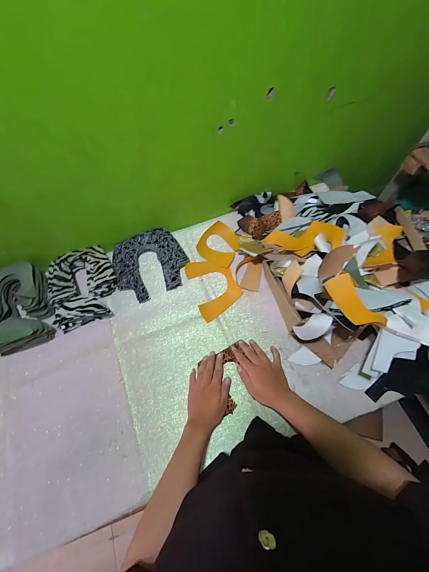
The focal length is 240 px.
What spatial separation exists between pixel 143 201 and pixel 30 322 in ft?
1.28

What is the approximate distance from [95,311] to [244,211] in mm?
495

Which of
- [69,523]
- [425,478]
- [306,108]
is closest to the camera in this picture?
[69,523]

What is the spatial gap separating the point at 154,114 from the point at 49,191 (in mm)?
276

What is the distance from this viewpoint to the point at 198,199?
2.196ft

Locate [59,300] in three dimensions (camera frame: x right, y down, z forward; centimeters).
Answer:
(-40.0, 3.6, 62.9)

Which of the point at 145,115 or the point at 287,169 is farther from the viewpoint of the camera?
the point at 287,169

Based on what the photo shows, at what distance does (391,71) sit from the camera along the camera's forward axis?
55.7 cm

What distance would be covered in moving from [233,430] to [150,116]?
2.155 ft

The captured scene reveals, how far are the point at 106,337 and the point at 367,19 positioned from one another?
842mm

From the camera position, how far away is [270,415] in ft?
1.74

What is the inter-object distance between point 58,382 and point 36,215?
38.8 cm

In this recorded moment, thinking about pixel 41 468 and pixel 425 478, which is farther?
pixel 425 478

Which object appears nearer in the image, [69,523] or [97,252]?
[69,523]

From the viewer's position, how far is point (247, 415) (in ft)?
1.73

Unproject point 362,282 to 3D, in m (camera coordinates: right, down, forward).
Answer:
(0.315, -0.007, 0.520)

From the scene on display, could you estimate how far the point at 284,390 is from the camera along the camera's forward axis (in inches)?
19.24

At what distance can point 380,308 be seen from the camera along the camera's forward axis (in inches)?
18.67

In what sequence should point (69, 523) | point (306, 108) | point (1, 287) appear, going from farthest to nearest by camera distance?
1. point (1, 287)
2. point (306, 108)
3. point (69, 523)

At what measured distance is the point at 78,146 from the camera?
1.576 feet

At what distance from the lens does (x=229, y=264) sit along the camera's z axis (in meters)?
0.68

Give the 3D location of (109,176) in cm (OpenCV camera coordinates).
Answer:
(-23.5, -24.7, 55.0)

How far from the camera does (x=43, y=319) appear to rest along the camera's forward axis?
2.055 feet
